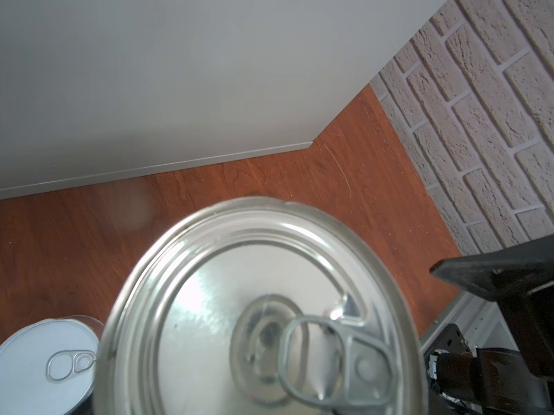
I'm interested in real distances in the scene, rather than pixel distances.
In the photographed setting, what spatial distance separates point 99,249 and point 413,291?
0.54m

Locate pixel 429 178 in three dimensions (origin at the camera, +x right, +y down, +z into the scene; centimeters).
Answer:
(39.9, -7.0, 65.3)

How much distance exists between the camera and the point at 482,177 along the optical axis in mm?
570

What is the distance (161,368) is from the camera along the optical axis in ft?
0.20

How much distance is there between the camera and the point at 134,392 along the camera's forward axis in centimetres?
5.8

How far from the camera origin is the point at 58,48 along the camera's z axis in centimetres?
13.9

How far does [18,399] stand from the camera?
156mm

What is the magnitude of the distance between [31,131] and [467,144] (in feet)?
2.46

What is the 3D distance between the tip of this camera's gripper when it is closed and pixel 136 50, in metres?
0.20

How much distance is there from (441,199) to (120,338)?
2.463 feet

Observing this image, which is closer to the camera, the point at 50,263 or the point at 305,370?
the point at 305,370

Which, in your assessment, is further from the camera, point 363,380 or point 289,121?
point 289,121

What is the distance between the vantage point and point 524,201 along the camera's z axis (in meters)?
0.53

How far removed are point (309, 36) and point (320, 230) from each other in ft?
0.69

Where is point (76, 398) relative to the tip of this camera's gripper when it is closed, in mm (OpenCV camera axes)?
(-155, 90, 79)

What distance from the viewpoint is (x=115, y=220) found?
0.903ft

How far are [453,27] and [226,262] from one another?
710mm

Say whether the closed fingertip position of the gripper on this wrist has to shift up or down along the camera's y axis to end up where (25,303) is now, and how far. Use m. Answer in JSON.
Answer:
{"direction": "down", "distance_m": 0.036}

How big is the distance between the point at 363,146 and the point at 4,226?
60.1cm

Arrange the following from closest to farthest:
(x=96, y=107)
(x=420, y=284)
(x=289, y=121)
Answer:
(x=96, y=107)
(x=289, y=121)
(x=420, y=284)

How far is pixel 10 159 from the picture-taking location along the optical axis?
0.639 feet

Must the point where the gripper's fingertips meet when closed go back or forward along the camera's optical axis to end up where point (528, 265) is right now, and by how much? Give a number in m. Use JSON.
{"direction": "forward", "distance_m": 0.070}

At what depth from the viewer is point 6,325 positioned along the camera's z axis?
203mm

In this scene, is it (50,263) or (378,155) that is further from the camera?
(378,155)

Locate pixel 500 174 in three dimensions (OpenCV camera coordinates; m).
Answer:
(0.477, -0.066, 0.545)

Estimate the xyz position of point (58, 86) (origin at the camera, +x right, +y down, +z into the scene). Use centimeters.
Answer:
(-15.7, -8.1, 15.9)

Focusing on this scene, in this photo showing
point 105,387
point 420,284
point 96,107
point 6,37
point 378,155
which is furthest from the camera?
point 378,155
